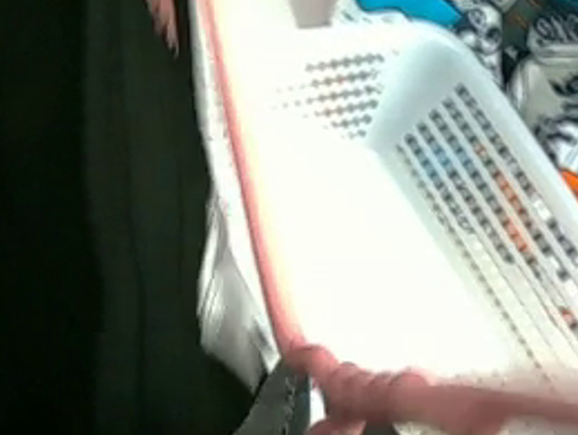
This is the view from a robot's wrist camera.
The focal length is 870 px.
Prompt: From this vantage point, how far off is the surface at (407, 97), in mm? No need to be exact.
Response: 634

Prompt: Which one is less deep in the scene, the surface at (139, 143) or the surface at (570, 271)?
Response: surface at (139, 143)

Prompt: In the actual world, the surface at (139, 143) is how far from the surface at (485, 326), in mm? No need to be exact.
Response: 473

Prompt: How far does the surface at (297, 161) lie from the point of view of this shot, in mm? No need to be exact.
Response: 627

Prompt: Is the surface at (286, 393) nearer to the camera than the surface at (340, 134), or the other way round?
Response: surface at (286, 393)

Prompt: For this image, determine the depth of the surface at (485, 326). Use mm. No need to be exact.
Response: 619

